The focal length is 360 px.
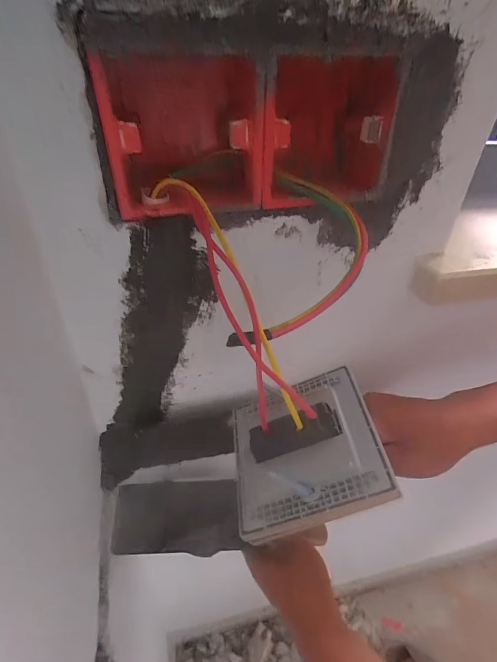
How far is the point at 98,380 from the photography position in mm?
288

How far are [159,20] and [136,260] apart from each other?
12.4 cm

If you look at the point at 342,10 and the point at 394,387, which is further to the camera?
the point at 394,387

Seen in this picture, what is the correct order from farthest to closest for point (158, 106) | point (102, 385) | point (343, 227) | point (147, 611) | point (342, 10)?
1. point (147, 611)
2. point (102, 385)
3. point (343, 227)
4. point (158, 106)
5. point (342, 10)

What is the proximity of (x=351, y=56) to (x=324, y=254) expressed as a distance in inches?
4.62

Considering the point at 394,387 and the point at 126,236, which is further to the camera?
the point at 394,387

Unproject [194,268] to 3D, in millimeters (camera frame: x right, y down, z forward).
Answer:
(-37, -43, 248)

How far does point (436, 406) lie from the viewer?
320 mm

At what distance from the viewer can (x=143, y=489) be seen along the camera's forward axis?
381 millimetres

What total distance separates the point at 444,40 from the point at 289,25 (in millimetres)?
90

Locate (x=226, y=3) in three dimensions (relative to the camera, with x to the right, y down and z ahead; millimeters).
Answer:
(-10, -153, 168)

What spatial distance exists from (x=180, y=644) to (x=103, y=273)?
889 millimetres

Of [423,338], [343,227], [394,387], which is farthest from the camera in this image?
[394,387]

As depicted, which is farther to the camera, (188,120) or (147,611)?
(147,611)

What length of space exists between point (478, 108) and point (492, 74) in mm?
18

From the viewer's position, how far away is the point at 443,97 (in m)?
0.22

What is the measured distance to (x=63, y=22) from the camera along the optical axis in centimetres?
16.0

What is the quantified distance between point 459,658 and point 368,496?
95.9 cm

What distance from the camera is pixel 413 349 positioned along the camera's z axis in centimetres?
37.0

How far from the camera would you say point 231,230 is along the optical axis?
0.24m

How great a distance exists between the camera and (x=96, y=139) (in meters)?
0.19

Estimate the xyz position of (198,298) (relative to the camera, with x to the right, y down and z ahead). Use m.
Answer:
(-0.037, -0.024, 0.265)

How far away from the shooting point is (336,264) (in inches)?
10.87
